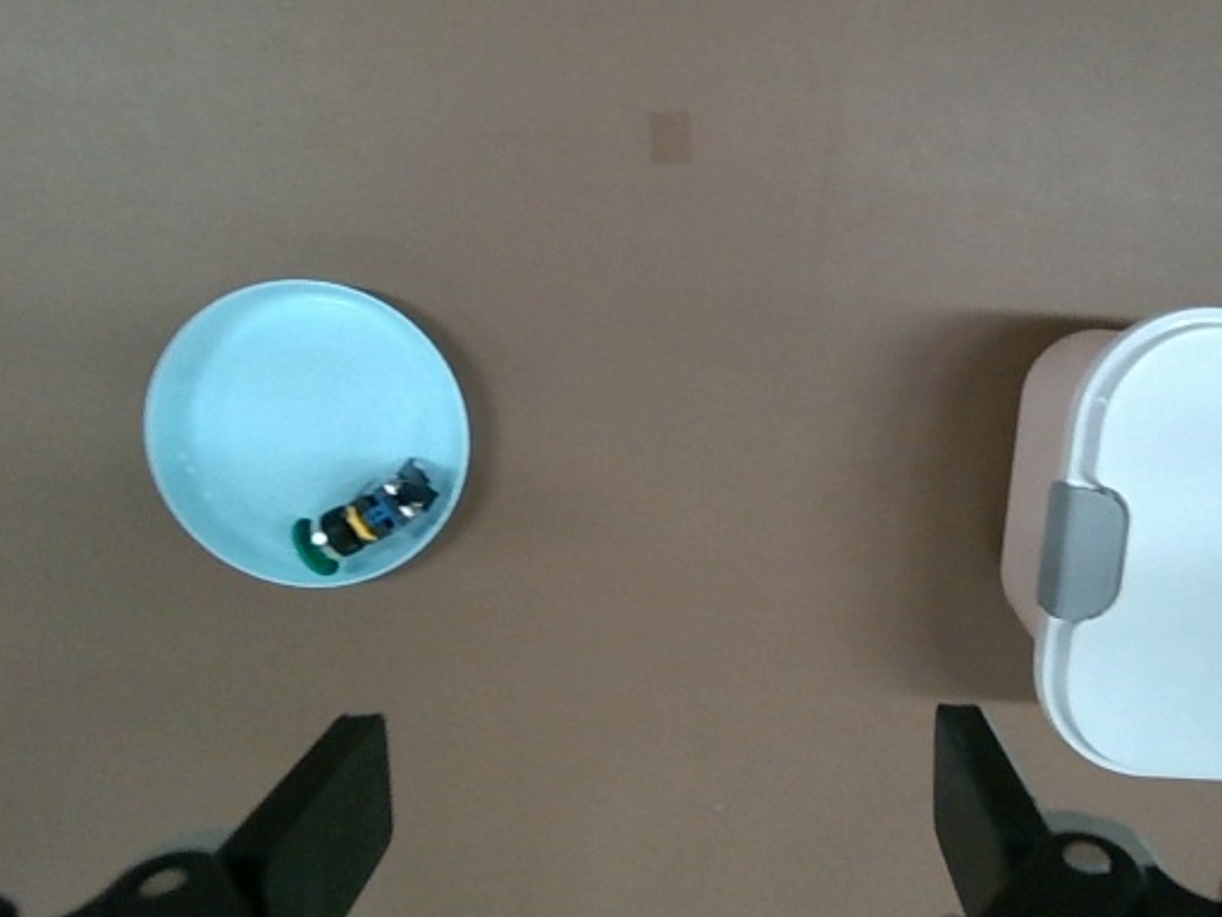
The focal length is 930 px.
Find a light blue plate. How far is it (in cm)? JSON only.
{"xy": [292, 397], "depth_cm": 54.9}
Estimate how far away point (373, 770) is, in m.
0.146
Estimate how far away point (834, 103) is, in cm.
54.6
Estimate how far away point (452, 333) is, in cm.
55.2
